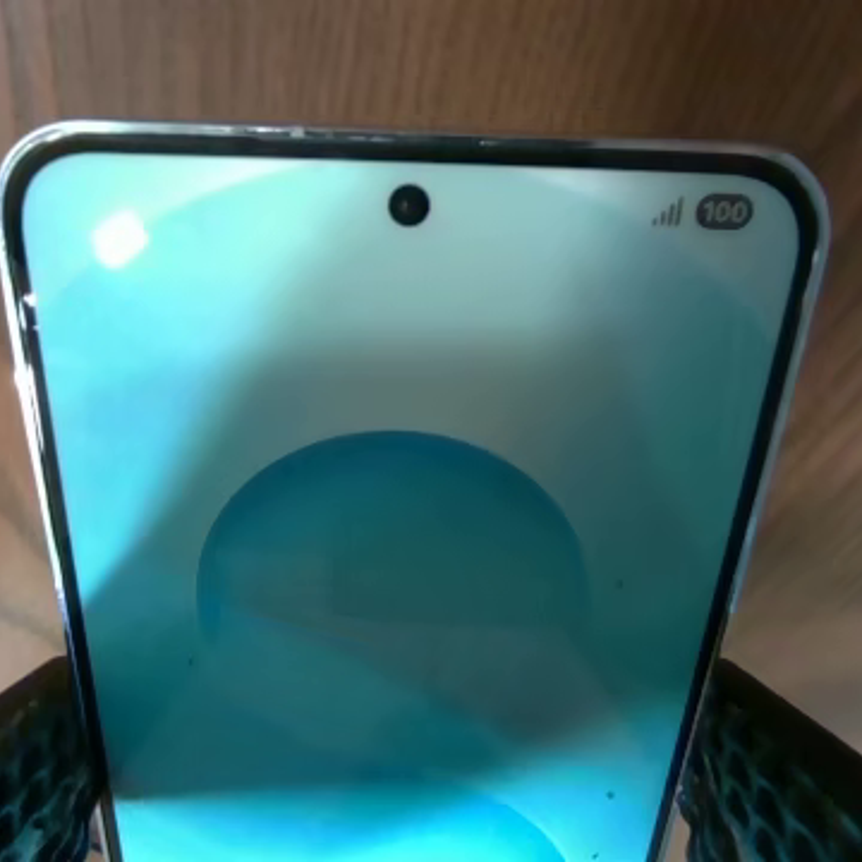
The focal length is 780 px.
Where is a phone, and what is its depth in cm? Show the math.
Position in the image: (408, 355)
Endpoints: (41, 492), (760, 492)
Span in pixels = 760 - 41 = 719 px
True span ≈ 7.0 cm
Distance from the camera = focal length * true span / span in pixels = 780 * 7.0 / 719 = 7.6 cm
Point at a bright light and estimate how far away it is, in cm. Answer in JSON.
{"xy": [120, 238], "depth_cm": 6.6}
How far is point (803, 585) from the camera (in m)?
0.29
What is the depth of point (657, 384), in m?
0.07
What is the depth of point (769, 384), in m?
0.07
